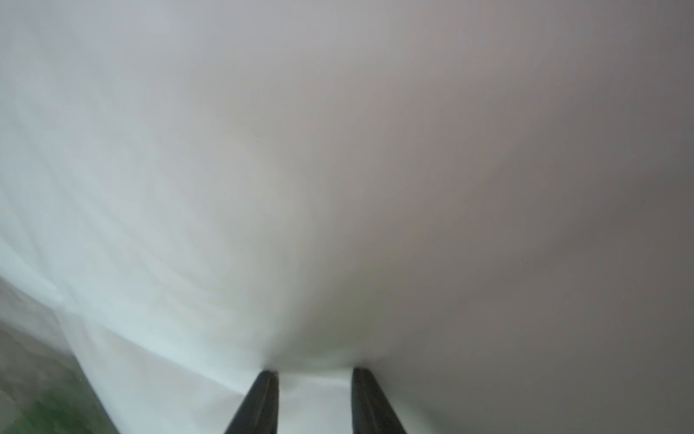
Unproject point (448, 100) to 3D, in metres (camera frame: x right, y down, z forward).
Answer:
(0.026, -0.029, 0.080)

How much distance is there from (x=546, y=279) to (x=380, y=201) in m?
0.048

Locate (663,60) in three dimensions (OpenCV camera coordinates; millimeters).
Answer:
(67, -31, 69)

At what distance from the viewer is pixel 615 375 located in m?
0.083

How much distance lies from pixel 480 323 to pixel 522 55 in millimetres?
67

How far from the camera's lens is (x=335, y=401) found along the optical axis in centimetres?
10.4

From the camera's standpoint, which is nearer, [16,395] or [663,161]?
[663,161]

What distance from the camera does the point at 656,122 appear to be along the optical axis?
0.234ft

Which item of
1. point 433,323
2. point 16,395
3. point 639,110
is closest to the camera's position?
point 639,110

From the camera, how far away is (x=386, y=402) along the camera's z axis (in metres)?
0.077

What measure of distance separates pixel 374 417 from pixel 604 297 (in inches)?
2.57

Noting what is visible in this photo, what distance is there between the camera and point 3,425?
0.178m

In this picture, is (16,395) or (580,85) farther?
(16,395)

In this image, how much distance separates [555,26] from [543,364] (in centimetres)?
8.1

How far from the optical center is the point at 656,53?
0.069m

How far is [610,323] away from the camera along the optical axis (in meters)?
0.081

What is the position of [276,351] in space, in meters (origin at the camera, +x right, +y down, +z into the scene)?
(-0.027, 0.047, 0.107)

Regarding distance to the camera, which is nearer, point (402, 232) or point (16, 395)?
point (402, 232)

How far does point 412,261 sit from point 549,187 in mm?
38

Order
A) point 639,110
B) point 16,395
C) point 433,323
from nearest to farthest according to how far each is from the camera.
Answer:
point 639,110 → point 433,323 → point 16,395

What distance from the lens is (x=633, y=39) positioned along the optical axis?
69 mm

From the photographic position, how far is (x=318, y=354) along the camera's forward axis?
0.337 ft

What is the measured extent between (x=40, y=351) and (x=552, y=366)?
9.55 inches
